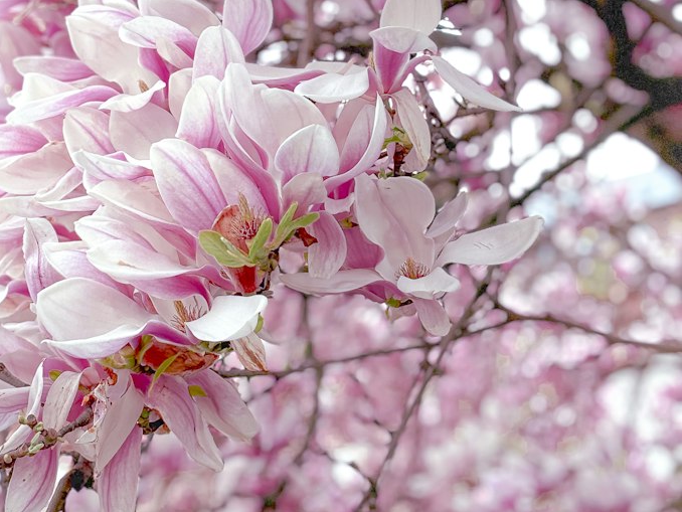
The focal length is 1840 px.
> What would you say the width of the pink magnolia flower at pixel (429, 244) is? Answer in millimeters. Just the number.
81
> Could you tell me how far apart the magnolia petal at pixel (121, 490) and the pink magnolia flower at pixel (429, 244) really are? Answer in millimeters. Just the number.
194
